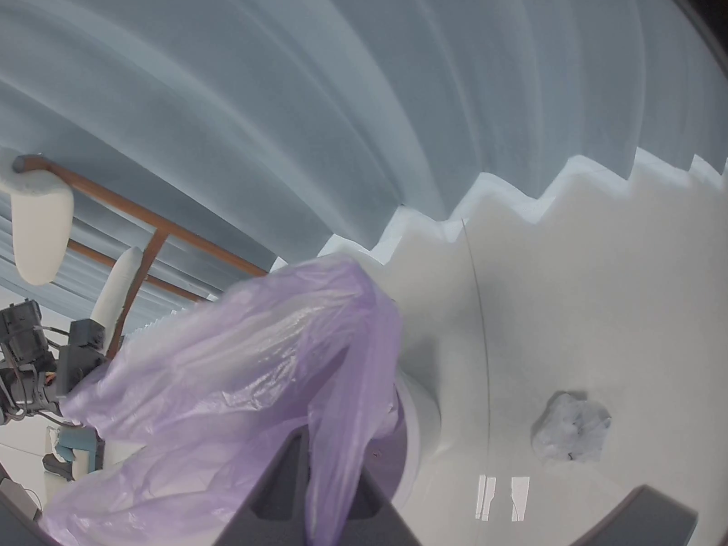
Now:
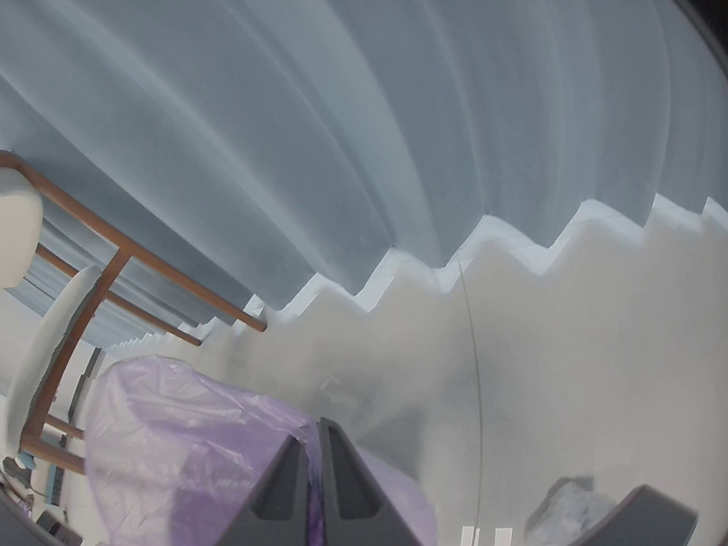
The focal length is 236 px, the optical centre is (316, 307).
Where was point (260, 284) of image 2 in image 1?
[284, 247]
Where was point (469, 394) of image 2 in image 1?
[474, 324]
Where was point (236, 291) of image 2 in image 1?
[262, 256]
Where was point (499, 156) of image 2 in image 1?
[489, 121]
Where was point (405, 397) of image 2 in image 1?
[421, 331]
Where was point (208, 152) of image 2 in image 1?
[231, 134]
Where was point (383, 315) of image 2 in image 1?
[397, 264]
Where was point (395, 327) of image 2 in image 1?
[408, 274]
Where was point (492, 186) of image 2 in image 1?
[486, 147]
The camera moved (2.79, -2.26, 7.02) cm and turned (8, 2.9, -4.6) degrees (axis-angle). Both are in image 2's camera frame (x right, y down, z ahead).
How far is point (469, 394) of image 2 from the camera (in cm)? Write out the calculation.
In image 1: (474, 324)
Lens distortion: too large to triangulate
Depth by eye ≈ 28.1 cm
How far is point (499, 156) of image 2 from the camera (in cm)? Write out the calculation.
In image 1: (489, 121)
Lens distortion: too large to triangulate
Depth by eye ≈ 23.8 cm
